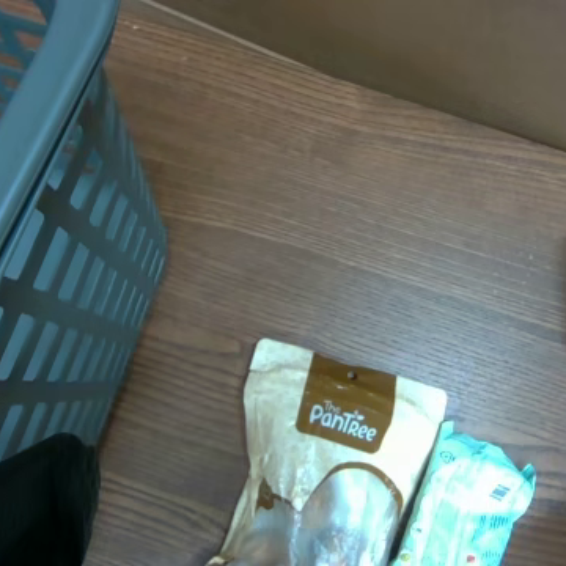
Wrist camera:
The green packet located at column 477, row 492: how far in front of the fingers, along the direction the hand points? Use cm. 19.8 centimeters.
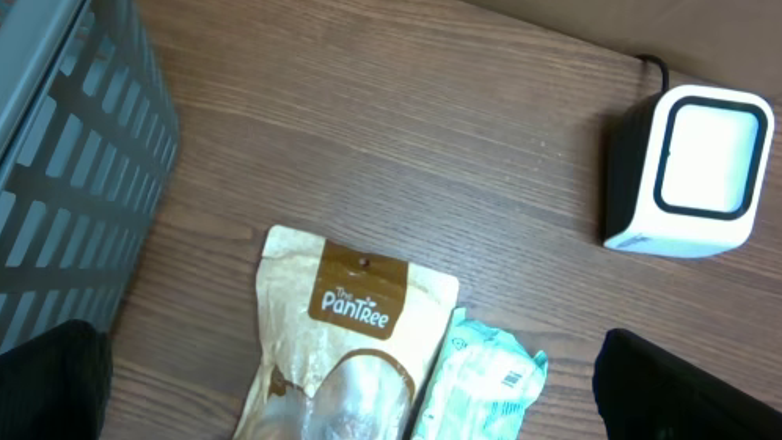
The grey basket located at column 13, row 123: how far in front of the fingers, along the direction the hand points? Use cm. 6.9 centimeters.
